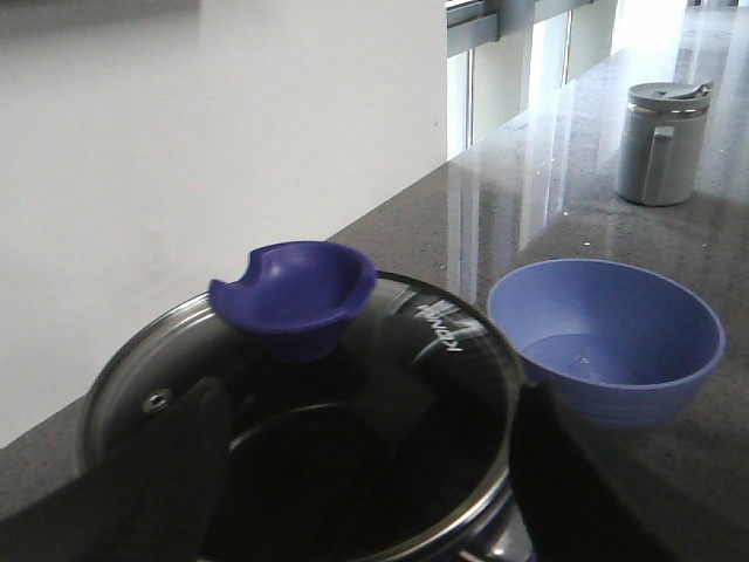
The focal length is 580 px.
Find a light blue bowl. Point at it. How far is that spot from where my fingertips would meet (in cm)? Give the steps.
Where the fingertips would meet: pixel (373, 421), depth ≈ 11.6 cm
Light blue bowl: pixel (623, 340), depth ≈ 44.1 cm
Forward = object depth - fingertip depth = 44.1 - 11.6 = 32.5 cm
Right of the fingertips ≈ 18.9 cm
Down from the fingertips ≈ 3.0 cm
Total distance = √(forward² + right² + down²) = √(32.5² + 18.9² + 3.0²) = 37.7 cm
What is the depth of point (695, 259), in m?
0.567
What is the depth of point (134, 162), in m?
0.426
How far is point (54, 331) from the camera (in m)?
0.406
